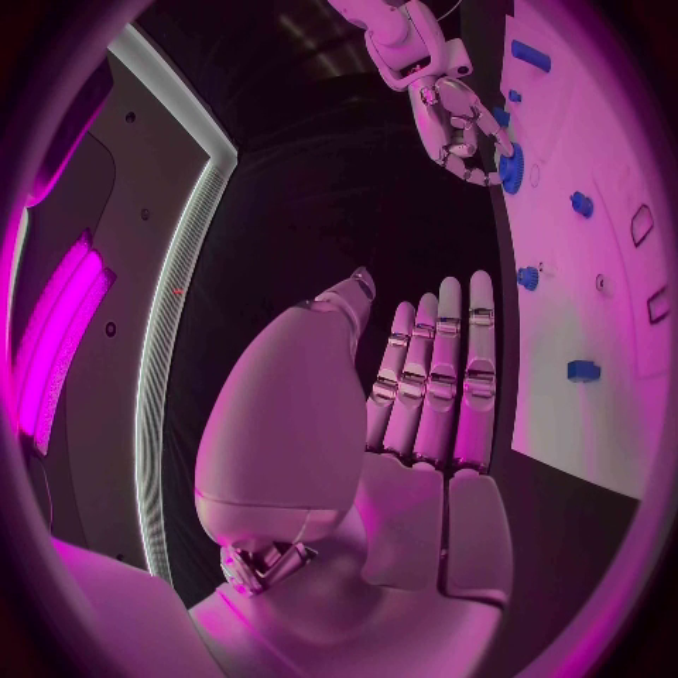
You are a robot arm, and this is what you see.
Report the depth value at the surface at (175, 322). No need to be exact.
The depth is 106 centimeters.

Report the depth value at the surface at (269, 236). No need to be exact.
The depth is 94 centimeters.

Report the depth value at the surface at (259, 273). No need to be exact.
The depth is 89 centimeters.

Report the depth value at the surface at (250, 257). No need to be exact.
The depth is 95 centimeters.

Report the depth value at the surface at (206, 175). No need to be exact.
The depth is 126 centimeters.

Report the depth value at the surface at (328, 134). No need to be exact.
The depth is 106 centimeters.

